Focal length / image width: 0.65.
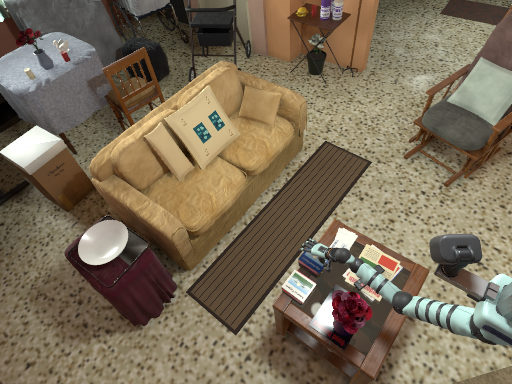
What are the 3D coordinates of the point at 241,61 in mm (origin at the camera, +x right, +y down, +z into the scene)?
(-176, -1587, 4125)

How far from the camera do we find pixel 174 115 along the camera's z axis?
94.13 inches

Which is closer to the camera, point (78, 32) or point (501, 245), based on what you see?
point (501, 245)

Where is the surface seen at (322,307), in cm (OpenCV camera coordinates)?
(34.8, 60.4, 177.2)

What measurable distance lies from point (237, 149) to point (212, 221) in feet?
2.08

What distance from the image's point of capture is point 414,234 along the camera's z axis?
2539mm

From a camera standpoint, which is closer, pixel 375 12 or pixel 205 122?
pixel 205 122

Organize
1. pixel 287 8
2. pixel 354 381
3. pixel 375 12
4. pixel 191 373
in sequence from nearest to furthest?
pixel 354 381 → pixel 191 373 → pixel 375 12 → pixel 287 8

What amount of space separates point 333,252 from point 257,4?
3120mm

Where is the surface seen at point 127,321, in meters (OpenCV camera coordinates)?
(-0.883, 0.890, 2.330)

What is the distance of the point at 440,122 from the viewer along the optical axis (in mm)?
2576

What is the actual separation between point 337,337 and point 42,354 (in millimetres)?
1938

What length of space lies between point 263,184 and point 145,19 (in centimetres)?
372.6

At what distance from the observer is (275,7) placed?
362.8 centimetres

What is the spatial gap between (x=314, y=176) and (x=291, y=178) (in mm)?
200

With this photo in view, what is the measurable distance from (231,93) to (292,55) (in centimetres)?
158.8

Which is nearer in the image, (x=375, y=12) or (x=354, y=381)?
(x=354, y=381)

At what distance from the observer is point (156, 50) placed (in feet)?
12.30

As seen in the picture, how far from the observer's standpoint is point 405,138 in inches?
123.27

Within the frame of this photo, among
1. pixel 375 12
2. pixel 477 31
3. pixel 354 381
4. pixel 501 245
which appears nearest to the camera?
pixel 354 381

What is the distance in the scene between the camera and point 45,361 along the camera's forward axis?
2218 millimetres

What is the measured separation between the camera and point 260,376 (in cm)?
205.8

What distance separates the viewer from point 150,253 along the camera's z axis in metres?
2.02
